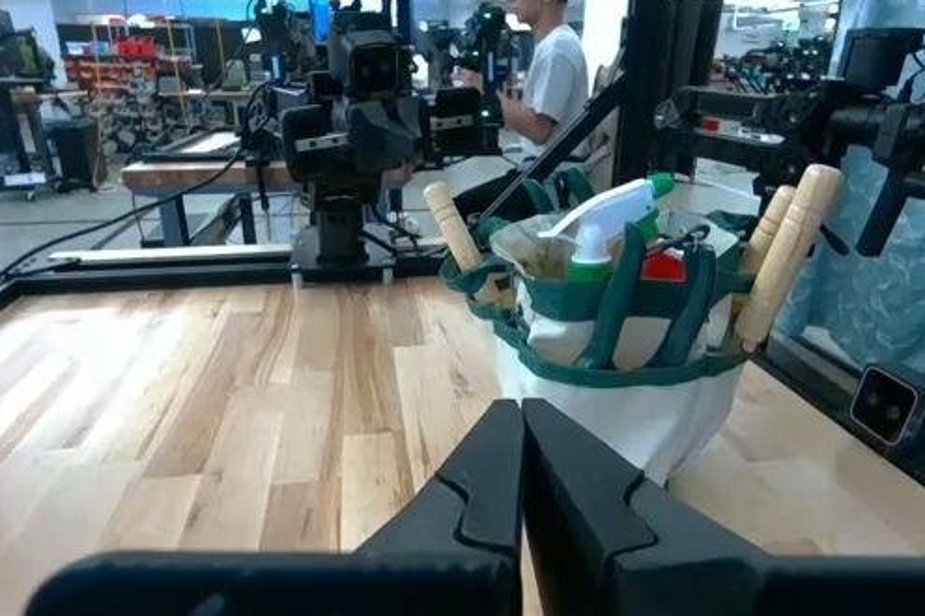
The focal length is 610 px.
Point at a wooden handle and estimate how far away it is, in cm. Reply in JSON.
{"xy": [813, 204], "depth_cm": 29.5}
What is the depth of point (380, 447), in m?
0.404
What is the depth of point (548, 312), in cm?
30.6
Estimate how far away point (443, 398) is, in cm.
46.0
